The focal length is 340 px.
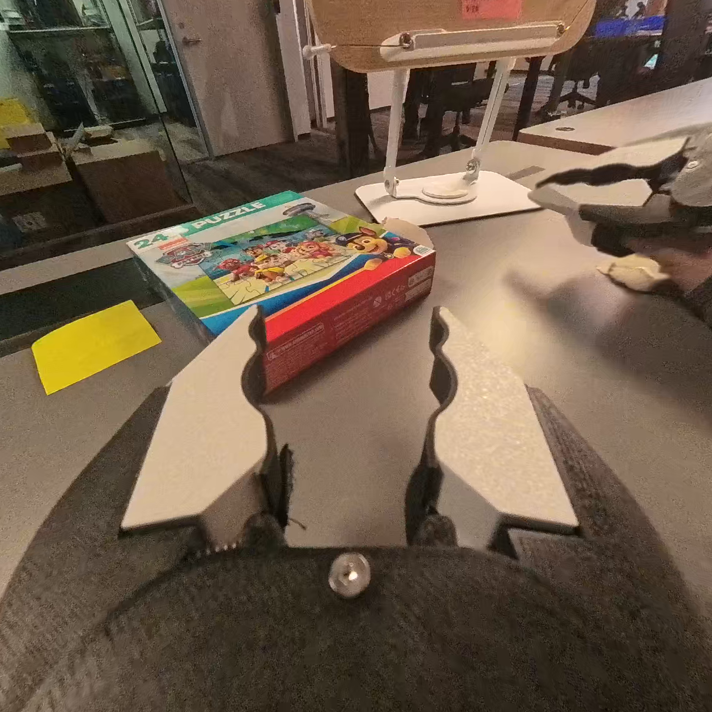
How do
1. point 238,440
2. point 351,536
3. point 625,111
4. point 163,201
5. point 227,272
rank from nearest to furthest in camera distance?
1. point 238,440
2. point 351,536
3. point 227,272
4. point 625,111
5. point 163,201

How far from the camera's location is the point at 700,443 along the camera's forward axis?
187mm

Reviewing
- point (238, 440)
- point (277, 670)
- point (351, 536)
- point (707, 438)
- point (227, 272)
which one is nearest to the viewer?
point (277, 670)

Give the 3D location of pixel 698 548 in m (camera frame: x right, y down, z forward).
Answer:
(0.147, 0.083, 0.152)

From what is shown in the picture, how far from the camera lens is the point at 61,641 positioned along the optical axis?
0.157 feet

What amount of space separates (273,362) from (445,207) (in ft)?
1.105

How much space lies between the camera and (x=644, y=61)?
283.8 centimetres

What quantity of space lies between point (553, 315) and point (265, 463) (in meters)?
0.270

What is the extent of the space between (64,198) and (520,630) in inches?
118.45

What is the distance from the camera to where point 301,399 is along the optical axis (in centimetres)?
21.9

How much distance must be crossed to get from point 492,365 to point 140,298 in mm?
325

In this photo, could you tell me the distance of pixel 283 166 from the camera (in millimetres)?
3037

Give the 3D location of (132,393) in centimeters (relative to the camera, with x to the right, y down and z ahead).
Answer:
(-15.1, 2.5, 22.8)

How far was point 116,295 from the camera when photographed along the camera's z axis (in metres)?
0.317

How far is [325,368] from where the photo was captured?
0.784 ft

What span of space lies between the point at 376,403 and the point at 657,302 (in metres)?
0.249

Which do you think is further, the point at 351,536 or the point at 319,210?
the point at 319,210

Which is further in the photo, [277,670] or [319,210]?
[319,210]

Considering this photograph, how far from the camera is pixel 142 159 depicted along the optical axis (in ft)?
6.989

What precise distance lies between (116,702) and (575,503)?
7.4 cm

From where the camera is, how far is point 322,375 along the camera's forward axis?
0.234 m

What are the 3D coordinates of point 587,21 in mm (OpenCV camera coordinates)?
(266, -386, 380)

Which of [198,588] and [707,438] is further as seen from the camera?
[707,438]
